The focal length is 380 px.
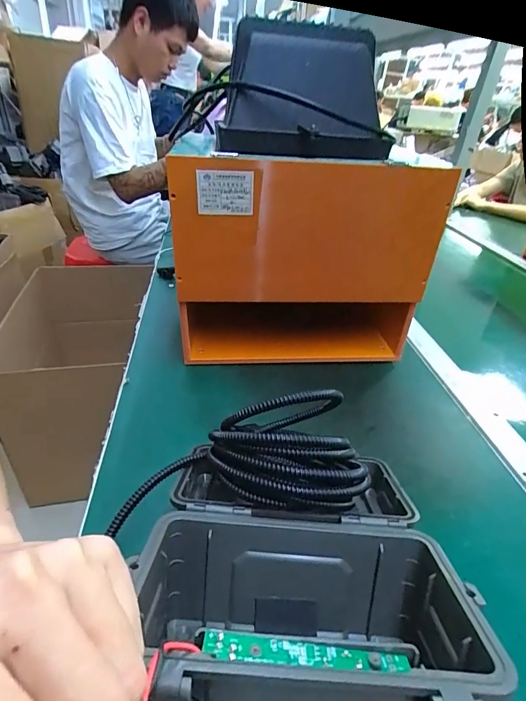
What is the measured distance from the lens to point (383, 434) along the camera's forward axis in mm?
417

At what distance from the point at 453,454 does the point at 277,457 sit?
0.254 metres

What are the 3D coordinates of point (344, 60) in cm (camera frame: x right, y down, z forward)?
(8.1, -28.9, 37.8)

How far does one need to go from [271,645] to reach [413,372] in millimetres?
409

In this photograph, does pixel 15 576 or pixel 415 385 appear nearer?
pixel 15 576

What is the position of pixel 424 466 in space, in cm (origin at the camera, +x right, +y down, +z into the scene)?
(16.7, 12.0, 39.1)

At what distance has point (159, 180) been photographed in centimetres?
111.5

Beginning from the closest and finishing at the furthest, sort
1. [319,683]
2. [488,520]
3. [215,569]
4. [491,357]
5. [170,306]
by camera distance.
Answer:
[319,683]
[215,569]
[488,520]
[170,306]
[491,357]

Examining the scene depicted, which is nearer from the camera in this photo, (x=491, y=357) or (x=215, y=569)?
(x=215, y=569)

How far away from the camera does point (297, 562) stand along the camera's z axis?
0.245 meters

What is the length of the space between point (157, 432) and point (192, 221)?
23.2 cm

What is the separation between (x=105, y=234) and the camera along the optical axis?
1295mm

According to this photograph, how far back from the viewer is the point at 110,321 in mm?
1432

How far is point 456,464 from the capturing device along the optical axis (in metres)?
0.394

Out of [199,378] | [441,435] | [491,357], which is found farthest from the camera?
[491,357]

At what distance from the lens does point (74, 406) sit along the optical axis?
88.9cm

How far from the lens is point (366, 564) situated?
0.798 ft

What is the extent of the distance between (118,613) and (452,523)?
0.305 metres

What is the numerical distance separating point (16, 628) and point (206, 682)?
0.302ft

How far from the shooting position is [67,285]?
1.353m

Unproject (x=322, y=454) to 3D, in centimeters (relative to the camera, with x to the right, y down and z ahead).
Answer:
(4.0, 6.9, 25.2)

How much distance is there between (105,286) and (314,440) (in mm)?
1320
